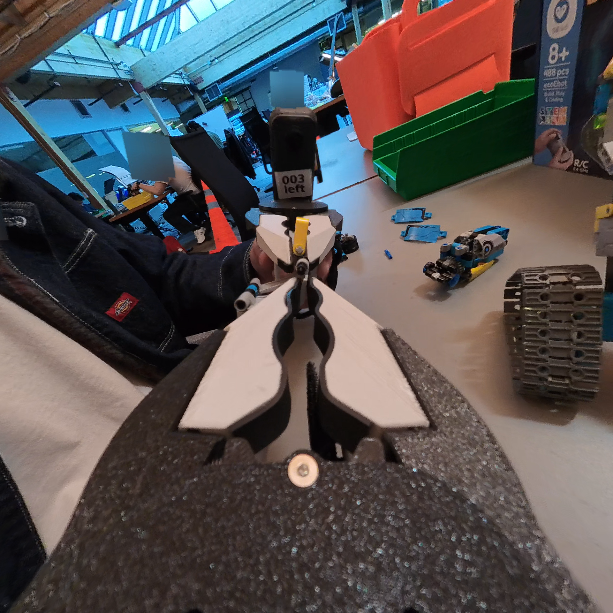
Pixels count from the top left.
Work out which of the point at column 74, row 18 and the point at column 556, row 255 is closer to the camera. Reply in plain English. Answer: Of the point at column 74, row 18 and the point at column 556, row 255, the shallower in depth is the point at column 556, row 255.
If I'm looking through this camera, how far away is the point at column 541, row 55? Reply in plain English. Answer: In camera coordinates, the point at column 541, row 55 has a depth of 363 millimeters.
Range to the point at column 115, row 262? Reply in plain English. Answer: Measured from the camera, the point at column 115, row 262 is 346 millimeters away.
